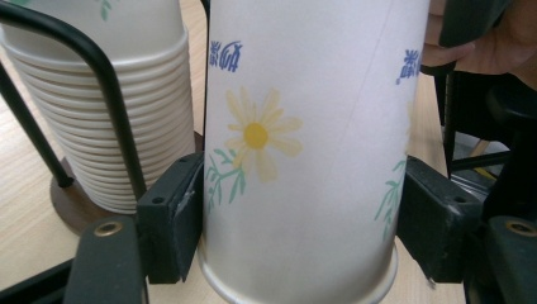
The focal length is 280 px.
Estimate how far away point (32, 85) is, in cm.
11.0
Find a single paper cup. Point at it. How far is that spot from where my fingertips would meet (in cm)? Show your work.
Where the fingertips would meet: at (292, 170), depth: about 11.4 cm
Single paper cup: at (304, 157), depth: about 5.2 cm
Forward = object depth - fingertip depth = 5.2 - 11.4 = -6.2 cm
Right of the fingertips: about -0.3 cm
Down from the fingertips: about -0.6 cm
Distance = sqrt(forward^2 + right^2 + down^2) = sqrt((-6.2)^2 + (-0.3)^2 + (-0.6)^2) = 6.2 cm
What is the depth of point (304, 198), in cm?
5.4
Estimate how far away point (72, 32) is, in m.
0.084
